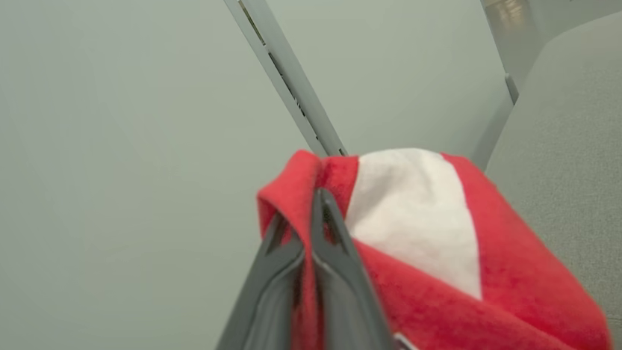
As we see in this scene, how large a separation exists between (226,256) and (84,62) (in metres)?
0.346

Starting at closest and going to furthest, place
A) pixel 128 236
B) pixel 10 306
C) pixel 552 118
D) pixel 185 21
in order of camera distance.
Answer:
pixel 10 306 → pixel 128 236 → pixel 185 21 → pixel 552 118

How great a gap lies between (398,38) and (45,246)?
89.5 centimetres

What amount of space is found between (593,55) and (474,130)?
1.327ft

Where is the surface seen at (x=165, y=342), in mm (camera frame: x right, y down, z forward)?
(-208, 241, 505)

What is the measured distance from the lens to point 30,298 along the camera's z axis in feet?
1.314

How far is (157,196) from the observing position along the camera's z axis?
0.517 metres

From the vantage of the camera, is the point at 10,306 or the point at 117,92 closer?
the point at 10,306

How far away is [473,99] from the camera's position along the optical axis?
3.978ft

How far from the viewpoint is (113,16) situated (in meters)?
0.489

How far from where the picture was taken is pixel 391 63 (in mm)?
934

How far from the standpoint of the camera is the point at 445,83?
1103 millimetres

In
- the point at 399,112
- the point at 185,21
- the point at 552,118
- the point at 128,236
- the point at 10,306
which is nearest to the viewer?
the point at 10,306

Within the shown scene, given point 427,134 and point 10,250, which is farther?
point 427,134

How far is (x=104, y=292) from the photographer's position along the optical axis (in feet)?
1.504

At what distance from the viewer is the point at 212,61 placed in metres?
0.600

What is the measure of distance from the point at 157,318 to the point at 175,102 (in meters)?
0.318

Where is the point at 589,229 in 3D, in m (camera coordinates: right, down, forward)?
(0.354, 0.069, 0.463)

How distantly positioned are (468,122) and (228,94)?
2.820ft

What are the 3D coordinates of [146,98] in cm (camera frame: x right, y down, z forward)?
(-23.8, -11.2, 51.7)

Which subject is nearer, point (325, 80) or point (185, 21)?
point (185, 21)

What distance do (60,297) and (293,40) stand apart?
587 mm

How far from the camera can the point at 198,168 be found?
1.855ft
